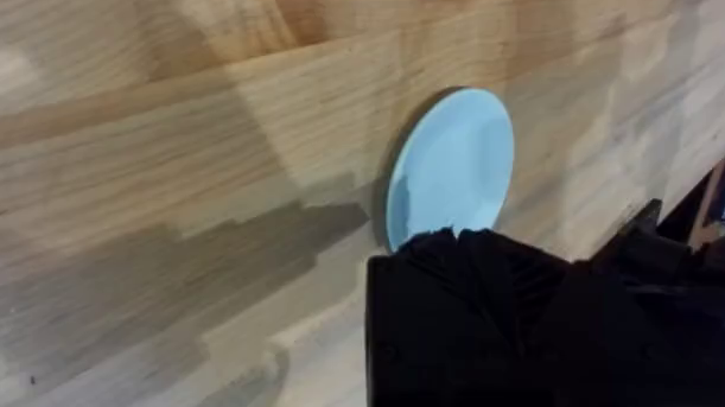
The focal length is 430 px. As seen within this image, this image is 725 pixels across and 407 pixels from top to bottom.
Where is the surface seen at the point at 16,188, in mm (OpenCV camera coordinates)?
(-101, -4, 125)

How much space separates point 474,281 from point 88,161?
136 mm

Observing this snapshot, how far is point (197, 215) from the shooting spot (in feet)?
0.540

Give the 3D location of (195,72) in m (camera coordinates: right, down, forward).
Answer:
(-0.058, -0.045, 0.148)

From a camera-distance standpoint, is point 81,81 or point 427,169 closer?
point 81,81

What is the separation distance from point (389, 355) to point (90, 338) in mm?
108

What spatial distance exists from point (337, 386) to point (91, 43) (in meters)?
0.212

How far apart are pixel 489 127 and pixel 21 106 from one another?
226 mm

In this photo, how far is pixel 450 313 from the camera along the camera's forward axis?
13.9 cm

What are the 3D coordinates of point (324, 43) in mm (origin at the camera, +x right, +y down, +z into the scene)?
(-16, -66, 179)

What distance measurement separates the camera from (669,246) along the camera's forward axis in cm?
50.3

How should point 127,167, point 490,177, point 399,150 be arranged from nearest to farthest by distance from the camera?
point 127,167 < point 399,150 < point 490,177

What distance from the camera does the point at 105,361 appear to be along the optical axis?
0.517 feet

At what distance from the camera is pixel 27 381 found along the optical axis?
5.60 inches

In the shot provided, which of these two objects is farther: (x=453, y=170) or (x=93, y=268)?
(x=453, y=170)

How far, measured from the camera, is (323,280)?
220mm

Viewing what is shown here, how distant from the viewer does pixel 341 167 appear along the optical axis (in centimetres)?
20.5

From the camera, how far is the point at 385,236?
0.242m

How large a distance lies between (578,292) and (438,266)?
4.8 cm

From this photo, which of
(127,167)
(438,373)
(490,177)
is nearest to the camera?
(438,373)

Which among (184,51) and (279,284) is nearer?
(184,51)

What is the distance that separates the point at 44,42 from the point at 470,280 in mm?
153

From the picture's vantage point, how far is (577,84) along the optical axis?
0.339 meters
